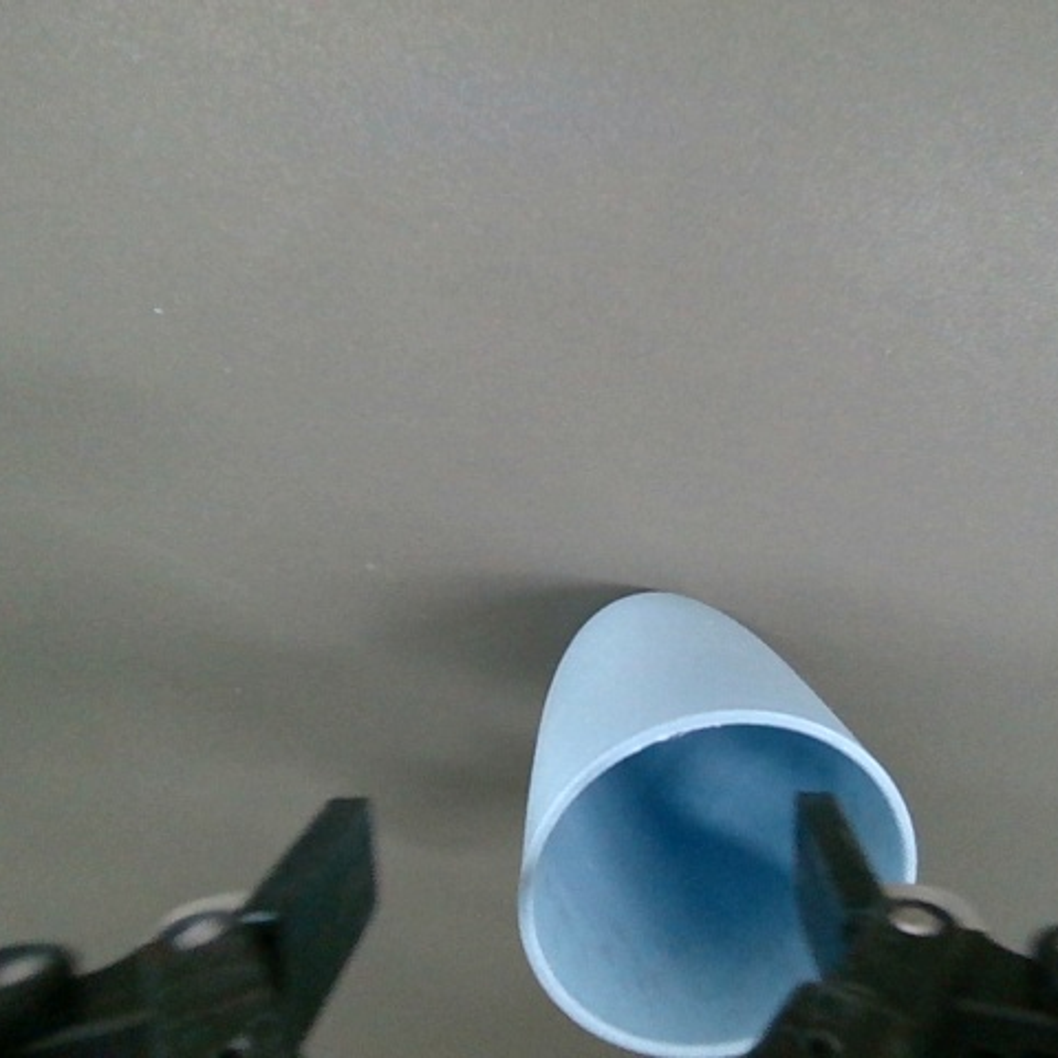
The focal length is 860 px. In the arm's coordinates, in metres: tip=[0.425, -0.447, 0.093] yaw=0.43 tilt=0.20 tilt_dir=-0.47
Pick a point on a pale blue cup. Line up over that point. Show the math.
Pale blue cup: at (717, 942)
Going straight down, the gripper lands at: (564, 665)
Gap right in the image ≈ 0.029 m
Gap up in the image ≈ -0.034 m
Image right, in the arm's axes = (cos(yaw), sin(yaw)) = (cos(0.43), sin(0.43)) = (0.909, 0.417)
Image up, in the arm's axes = (-sin(yaw), cos(yaw)) = (-0.417, 0.909)
Move = gap right · image right + gap up · image up = 0.029 · (0.909, 0.417) + (-0.034) · (-0.417, 0.909) = (0.041, -0.019) m
New position = tip + move = (0.425, -0.447) + (0.041, -0.019) = (0.466, -0.466) m
Distance to move = √(0.041² + (-0.019)²) = 0.045 m
Lined up to begin with (within 0.02 m)? 0.045 ≥ 0.02, so no
